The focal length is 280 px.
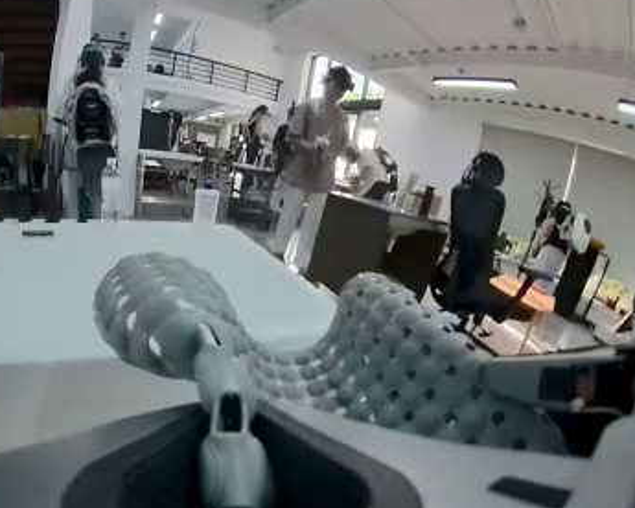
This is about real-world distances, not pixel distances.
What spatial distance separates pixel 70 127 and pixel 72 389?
201.9 cm

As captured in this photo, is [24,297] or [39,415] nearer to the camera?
[39,415]

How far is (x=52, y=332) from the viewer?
28.6 cm

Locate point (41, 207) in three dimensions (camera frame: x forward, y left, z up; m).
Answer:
(1.920, 2.768, 0.542)

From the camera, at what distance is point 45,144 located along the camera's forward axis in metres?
1.846

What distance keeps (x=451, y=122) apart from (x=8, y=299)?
6106 mm

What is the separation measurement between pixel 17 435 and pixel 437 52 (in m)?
4.733

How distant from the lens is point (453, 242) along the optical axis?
1.639 metres

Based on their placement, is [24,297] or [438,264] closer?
[24,297]

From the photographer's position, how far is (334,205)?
1.652 meters

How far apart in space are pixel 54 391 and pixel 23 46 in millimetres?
4308

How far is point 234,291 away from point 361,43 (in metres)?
4.346

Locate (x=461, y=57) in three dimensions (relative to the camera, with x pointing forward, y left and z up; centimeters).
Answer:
(316.0, -195.7, 244.3)

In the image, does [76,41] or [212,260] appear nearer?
[212,260]

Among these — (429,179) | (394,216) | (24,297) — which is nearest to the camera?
(24,297)

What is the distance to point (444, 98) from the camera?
4964 mm

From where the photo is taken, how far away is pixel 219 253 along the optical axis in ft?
2.601

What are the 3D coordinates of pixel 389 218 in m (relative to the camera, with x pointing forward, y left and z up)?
(1.402, -0.355, 0.175)

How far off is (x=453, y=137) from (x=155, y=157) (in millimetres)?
4981

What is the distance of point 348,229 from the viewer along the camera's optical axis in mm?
1576

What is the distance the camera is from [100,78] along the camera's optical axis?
136.0 centimetres

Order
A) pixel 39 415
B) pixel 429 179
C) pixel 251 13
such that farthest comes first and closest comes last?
1. pixel 429 179
2. pixel 251 13
3. pixel 39 415

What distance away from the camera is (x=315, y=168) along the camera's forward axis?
2.055 m
